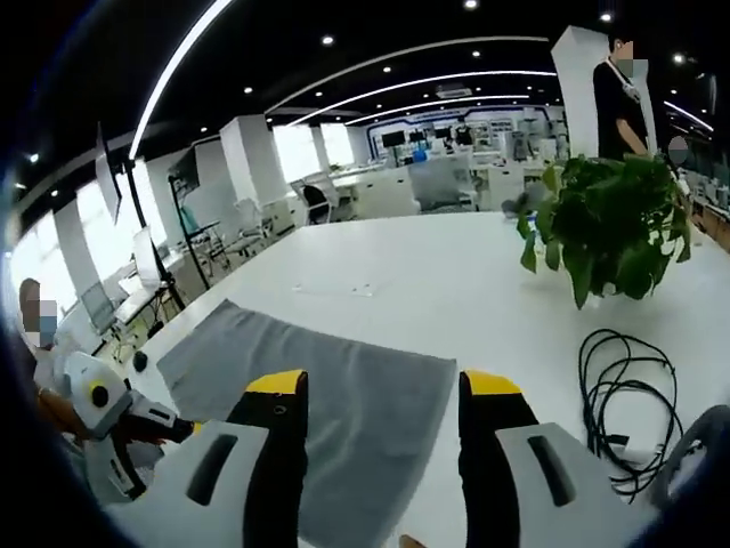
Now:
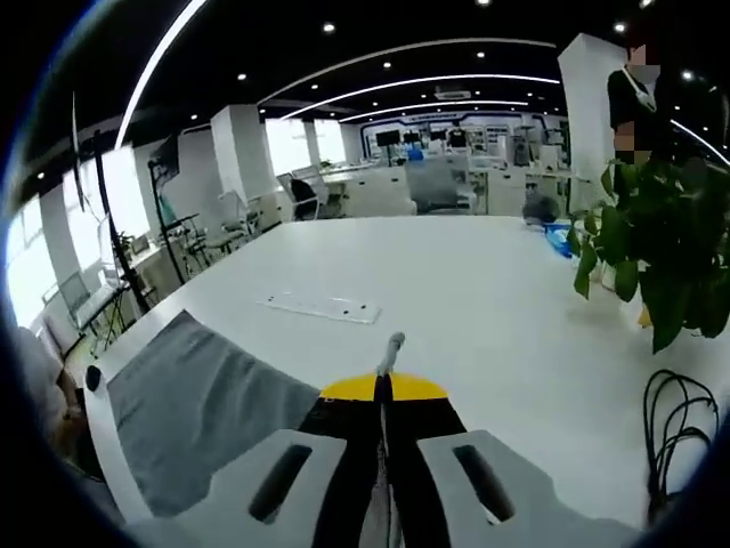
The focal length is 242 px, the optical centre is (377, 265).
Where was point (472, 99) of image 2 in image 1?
[474, 96]
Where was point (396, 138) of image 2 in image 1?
[401, 139]
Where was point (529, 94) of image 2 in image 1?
[529, 87]
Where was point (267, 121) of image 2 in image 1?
[275, 129]
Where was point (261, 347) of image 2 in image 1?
[294, 317]
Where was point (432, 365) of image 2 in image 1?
[411, 319]
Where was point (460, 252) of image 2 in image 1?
[444, 244]
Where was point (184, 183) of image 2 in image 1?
[199, 193]
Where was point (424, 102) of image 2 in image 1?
[427, 101]
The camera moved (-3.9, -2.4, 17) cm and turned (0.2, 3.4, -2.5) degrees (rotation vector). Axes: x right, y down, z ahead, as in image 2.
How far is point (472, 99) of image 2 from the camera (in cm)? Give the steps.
Same point in image 1: (474, 96)
Lens distortion: too large to triangulate
Estimated depth ≈ 485.8 cm
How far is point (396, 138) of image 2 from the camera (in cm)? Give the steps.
Same point in image 1: (401, 139)
Lens distortion: too large to triangulate
Estimated depth ≈ 512.4 cm
